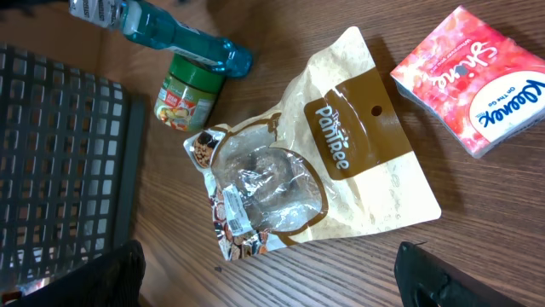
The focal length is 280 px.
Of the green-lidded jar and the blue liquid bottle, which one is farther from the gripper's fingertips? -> green-lidded jar
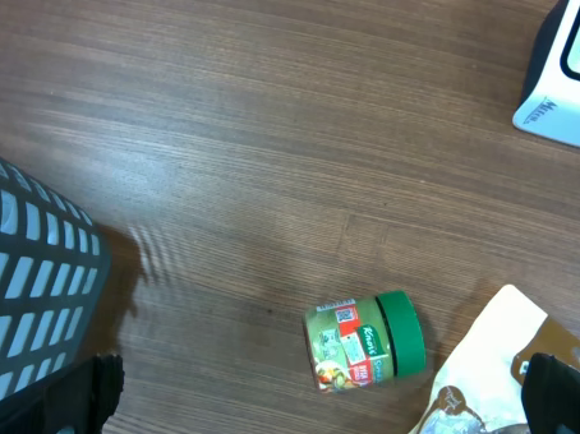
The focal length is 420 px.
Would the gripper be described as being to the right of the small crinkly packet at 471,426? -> no
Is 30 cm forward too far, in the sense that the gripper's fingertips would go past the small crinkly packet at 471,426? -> yes
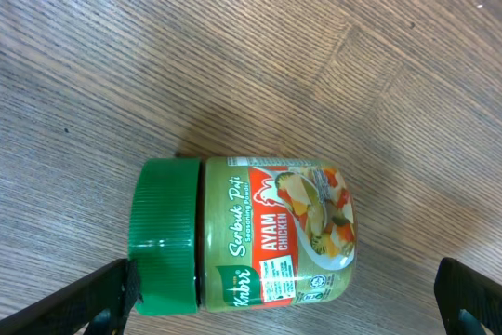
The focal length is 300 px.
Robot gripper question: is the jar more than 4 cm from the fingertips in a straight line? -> no
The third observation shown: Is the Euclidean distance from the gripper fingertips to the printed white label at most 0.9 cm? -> no
